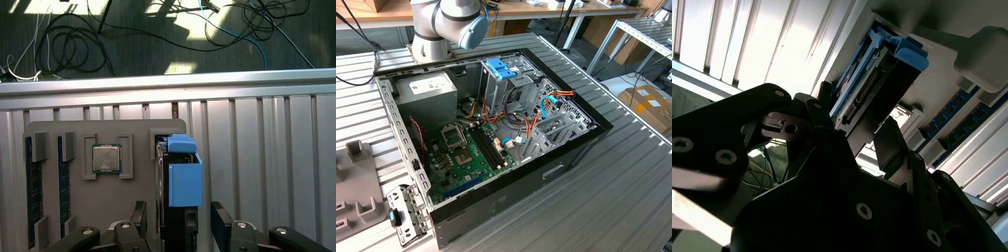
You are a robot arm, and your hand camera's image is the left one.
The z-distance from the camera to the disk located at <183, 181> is five inches.
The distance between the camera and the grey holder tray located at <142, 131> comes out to eleven inches.
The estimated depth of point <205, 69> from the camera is forty-five inches.
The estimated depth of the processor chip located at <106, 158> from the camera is ten inches.
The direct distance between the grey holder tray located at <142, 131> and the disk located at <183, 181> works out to six inches.
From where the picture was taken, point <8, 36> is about forty-three inches away.
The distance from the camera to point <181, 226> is five inches.
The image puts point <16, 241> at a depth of eleven inches.
